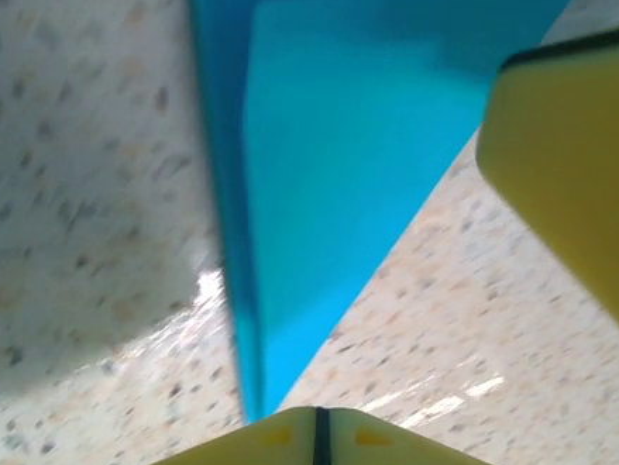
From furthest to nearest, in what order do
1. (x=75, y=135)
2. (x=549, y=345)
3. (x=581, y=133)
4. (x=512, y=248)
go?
(x=549, y=345)
(x=512, y=248)
(x=75, y=135)
(x=581, y=133)

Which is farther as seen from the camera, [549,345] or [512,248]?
[549,345]

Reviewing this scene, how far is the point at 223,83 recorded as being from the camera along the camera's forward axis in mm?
102

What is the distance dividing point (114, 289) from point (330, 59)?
0.204 ft

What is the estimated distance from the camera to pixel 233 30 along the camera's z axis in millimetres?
100

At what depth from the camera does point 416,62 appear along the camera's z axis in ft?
0.403

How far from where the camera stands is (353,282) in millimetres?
131

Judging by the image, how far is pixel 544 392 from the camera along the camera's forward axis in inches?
7.47

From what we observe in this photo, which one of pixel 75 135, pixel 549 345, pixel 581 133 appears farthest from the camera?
pixel 549 345

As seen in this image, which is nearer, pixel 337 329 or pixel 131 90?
pixel 131 90

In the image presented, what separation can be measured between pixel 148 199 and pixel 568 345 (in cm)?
15.5

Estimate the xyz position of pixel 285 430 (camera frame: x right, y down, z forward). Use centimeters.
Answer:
(-0.3, 2.9, 8.0)

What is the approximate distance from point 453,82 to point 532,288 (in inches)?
2.92

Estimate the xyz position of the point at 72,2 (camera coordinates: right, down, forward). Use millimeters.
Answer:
(-37, -36, 87)

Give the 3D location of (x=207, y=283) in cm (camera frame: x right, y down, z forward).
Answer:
(-2.1, 1.1, 11.3)

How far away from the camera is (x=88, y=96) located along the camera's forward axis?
0.301 feet

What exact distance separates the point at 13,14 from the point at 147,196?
1.40 inches

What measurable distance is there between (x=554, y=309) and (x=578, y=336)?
0.022 metres

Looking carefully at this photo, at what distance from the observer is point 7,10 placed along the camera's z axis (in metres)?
0.083

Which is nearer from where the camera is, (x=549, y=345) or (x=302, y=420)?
(x=302, y=420)

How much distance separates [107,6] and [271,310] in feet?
0.221

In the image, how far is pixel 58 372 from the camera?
0.103m

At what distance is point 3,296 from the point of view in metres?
0.094
